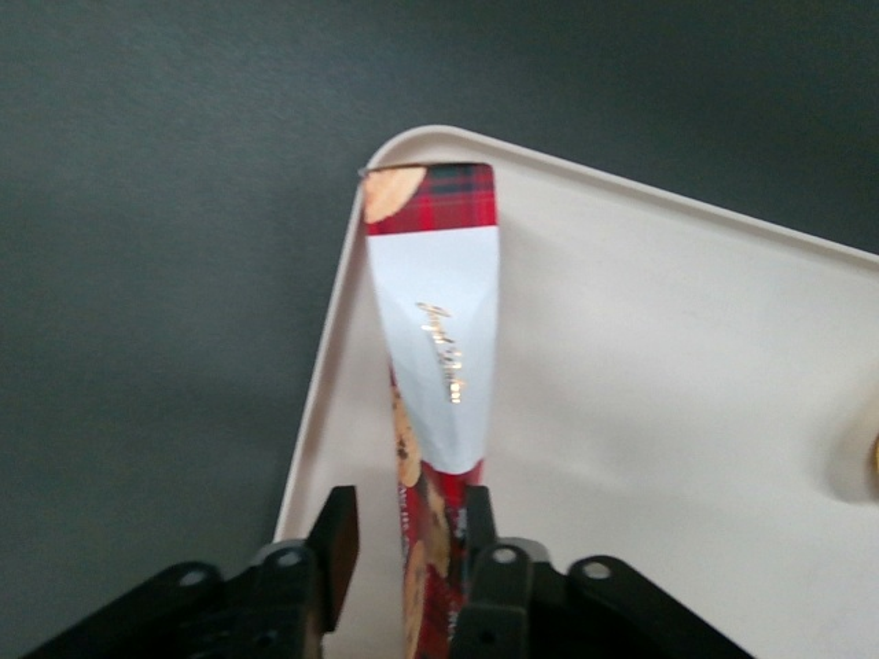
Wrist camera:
How far forward must the end effector still travel before its fingertips draw even with the cream-white rectangular tray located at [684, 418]?
0.101m
Which way, and how far, should the hand shift sideways to be centered on the cream-white rectangular tray?
right by 0.133m
